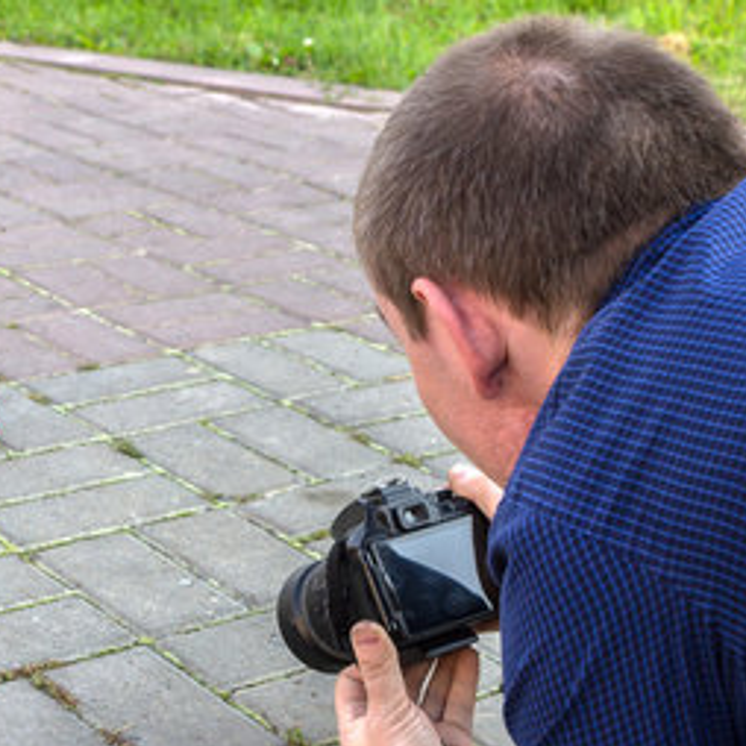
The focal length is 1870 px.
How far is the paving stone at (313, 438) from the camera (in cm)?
392.8
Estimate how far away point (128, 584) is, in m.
3.31
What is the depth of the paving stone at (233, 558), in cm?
343.8
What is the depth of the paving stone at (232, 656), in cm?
308.6
